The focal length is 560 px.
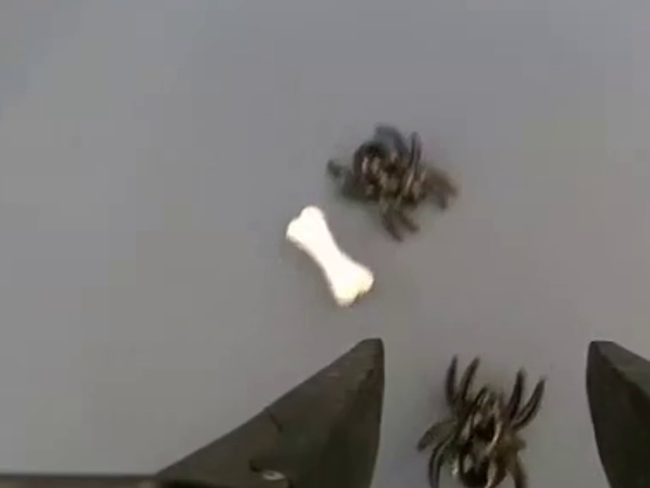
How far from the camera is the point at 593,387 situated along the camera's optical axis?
3.61 inches

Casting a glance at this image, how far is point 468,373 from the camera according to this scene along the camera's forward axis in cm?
12.6

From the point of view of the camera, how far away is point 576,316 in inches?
5.13

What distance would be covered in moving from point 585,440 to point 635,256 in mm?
51

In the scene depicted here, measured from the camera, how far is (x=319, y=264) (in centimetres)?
13.9

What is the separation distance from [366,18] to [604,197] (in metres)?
0.09

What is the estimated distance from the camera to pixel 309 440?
66 mm

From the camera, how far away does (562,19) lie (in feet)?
0.56

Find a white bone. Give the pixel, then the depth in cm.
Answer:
(330, 256), 13.8 cm

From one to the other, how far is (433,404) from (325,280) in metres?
0.04

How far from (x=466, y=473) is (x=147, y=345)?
7.7 centimetres

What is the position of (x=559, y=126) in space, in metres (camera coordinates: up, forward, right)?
(0.034, 0.154, 0.067)

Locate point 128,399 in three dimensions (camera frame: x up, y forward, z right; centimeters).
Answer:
(-3.4, 12.8, -4.2)

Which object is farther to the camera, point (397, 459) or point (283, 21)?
point (283, 21)

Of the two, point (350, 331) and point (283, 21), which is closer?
point (350, 331)

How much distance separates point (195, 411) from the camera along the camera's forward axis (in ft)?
0.41

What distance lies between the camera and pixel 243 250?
0.14 meters

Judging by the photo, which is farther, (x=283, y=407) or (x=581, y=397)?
(x=581, y=397)

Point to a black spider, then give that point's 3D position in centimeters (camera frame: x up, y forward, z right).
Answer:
(476,435), at (-4.3, 12.0, 3.4)
